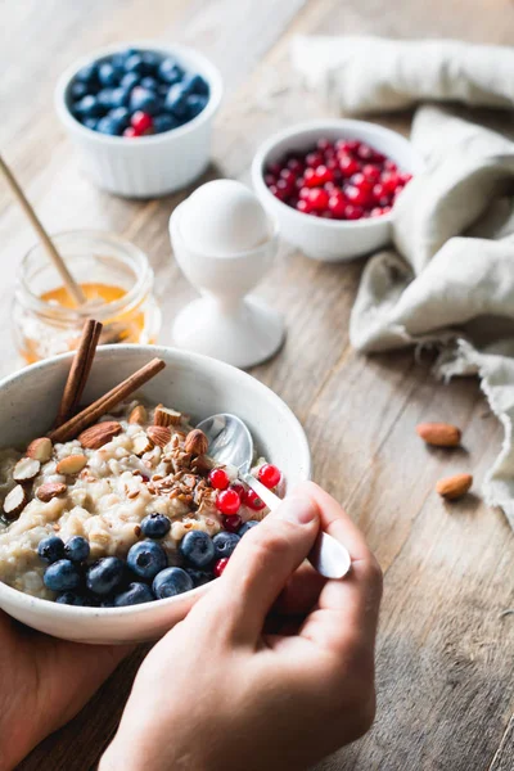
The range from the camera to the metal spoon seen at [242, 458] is 60 centimeters.
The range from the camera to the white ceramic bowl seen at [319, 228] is 74 centimeters.
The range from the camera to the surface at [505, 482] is 66 centimeters.
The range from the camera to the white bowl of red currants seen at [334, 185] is 79 centimeters.
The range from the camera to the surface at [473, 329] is 72 centimeters.
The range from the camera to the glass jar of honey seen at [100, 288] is 72 centimeters.
